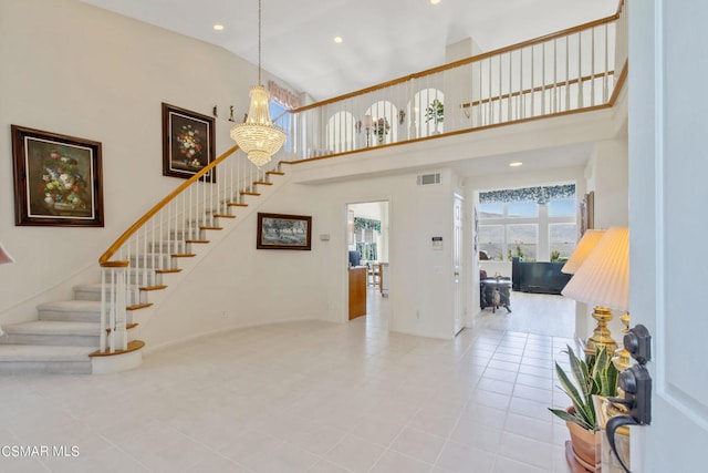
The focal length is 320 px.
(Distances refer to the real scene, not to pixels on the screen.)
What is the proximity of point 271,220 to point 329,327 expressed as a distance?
2.12 metres

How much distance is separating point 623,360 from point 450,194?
3491 mm

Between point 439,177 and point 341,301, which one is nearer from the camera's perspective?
point 439,177

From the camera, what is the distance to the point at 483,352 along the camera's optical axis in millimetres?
4270

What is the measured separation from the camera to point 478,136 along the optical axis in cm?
422

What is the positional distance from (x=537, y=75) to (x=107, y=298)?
30.7 feet

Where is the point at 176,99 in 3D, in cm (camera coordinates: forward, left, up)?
(551, 306, 237)

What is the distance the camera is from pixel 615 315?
346cm

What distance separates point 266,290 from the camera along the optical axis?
18.5ft

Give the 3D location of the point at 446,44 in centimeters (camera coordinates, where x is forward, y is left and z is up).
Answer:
(616, -178, 369)

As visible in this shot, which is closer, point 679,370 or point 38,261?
point 679,370

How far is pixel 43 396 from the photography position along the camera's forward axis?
9.72ft

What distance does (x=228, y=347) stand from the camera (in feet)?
14.4

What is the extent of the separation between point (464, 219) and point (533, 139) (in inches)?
79.4

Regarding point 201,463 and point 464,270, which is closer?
point 201,463

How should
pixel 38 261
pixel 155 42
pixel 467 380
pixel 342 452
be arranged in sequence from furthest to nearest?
pixel 155 42 > pixel 38 261 > pixel 467 380 > pixel 342 452

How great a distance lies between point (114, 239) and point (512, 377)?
5722mm

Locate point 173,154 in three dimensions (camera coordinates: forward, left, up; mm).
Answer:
(5492, 3110, 1408)

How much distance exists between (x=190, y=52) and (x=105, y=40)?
1.29 m

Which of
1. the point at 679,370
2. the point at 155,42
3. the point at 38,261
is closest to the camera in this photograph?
the point at 679,370

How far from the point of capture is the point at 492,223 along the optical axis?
1088 cm

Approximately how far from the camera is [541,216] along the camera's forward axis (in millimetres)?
10102

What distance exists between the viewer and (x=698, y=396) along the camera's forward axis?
21.4 inches
